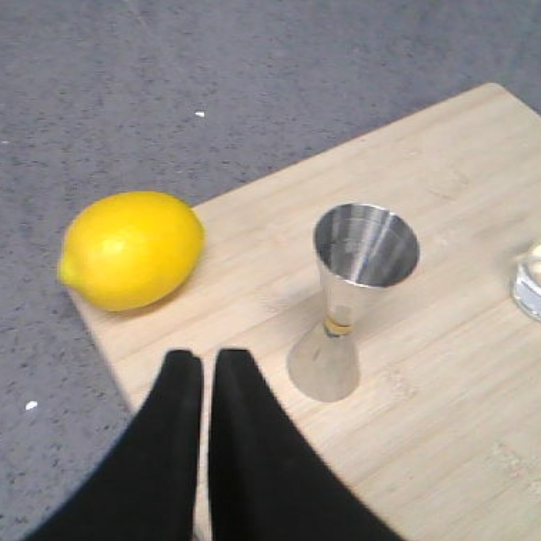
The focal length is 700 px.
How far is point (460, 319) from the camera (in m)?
0.423
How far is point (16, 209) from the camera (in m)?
0.489
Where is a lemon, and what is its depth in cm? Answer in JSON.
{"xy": [133, 243], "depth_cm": 37.5}
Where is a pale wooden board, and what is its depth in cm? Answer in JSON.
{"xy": [498, 434], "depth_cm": 37.5}
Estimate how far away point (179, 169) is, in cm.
51.9
